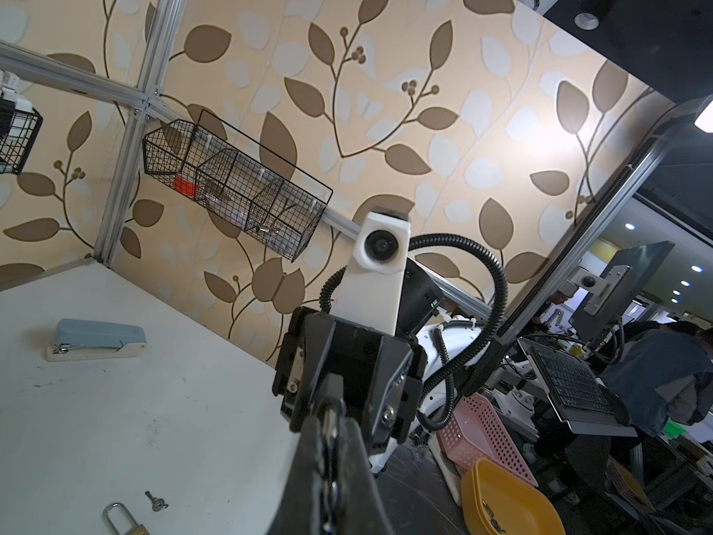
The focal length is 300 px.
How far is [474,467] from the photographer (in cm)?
75.4

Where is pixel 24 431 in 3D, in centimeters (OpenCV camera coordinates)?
(-48.5, 22.3, 39.5)

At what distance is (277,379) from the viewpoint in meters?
0.221

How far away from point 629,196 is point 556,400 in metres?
0.424

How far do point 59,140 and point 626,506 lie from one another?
3.348 m

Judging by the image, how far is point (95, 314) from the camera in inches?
24.01

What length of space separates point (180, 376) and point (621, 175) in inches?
40.00

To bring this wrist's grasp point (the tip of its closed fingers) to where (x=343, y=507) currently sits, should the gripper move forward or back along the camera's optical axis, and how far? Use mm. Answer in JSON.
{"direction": "back", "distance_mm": 31}

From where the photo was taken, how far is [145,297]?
728 mm

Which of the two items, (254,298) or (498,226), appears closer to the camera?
(498,226)

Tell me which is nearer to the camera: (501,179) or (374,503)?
(374,503)

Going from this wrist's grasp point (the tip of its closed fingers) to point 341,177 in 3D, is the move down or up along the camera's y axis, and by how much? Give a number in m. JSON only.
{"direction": "up", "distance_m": 0.251}

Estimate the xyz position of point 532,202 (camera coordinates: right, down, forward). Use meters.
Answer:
(0.393, -0.138, 0.709)

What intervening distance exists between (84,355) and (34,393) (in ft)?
0.294

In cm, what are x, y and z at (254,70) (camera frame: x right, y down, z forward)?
(-23.6, -42.2, 66.5)

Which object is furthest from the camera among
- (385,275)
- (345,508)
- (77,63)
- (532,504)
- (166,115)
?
(532,504)

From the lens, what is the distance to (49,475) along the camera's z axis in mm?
376

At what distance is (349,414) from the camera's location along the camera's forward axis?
197 millimetres

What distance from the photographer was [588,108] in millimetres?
660

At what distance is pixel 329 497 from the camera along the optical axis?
7.0 cm

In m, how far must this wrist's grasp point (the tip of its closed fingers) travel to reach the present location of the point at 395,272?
0.125

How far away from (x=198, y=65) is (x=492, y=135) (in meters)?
0.685

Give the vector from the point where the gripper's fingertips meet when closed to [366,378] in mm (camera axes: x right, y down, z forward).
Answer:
(14, 19, 109)

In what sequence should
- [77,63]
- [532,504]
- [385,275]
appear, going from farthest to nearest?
[532,504] → [77,63] → [385,275]

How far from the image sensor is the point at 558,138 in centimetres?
67.6

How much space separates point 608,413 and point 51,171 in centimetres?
137.3

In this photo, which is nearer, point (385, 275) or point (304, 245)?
point (385, 275)
